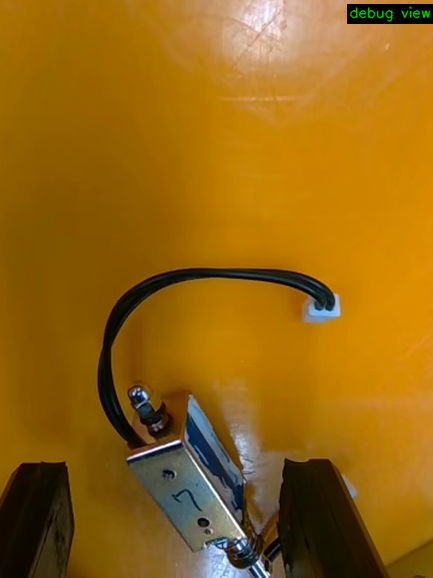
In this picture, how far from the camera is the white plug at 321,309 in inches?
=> About 4.1 in
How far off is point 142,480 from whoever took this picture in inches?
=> About 4.0 in
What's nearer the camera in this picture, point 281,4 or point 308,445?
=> Point 281,4
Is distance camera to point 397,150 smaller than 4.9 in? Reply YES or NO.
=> YES
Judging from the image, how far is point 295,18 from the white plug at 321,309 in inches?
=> About 2.2 in
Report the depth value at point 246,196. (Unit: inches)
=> About 3.6 in
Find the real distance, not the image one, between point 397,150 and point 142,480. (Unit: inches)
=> About 3.3 in
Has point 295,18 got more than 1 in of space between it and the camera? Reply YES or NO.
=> YES
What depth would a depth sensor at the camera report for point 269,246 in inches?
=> About 3.8 in
